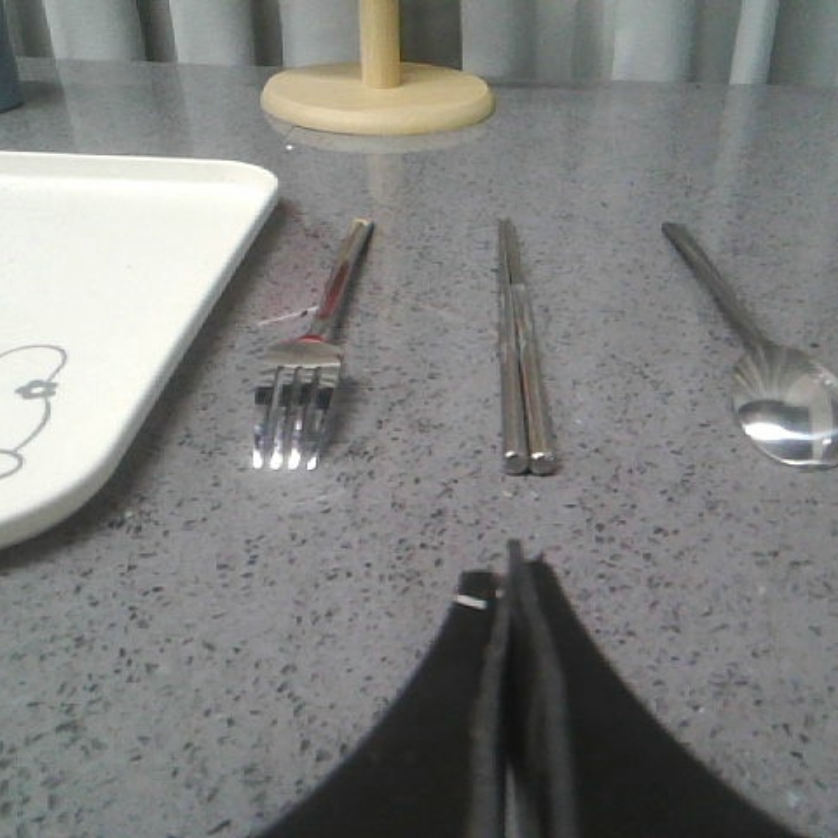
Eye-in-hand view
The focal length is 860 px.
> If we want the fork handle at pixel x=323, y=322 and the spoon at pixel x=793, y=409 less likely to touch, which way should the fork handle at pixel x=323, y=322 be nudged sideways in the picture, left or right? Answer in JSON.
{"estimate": "left"}
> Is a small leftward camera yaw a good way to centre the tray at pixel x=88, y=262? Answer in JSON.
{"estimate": "yes"}
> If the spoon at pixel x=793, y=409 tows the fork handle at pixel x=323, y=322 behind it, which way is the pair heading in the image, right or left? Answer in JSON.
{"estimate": "right"}
